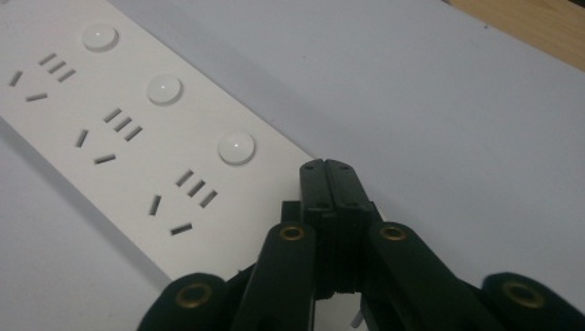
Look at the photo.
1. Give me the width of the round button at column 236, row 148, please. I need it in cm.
About 1.4 cm, judging by the image.
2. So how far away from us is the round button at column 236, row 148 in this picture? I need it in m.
Looks like 0.118 m.
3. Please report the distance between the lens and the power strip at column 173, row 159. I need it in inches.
Estimated at 4.6 in.
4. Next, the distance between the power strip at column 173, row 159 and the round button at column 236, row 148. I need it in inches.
~1.0 in
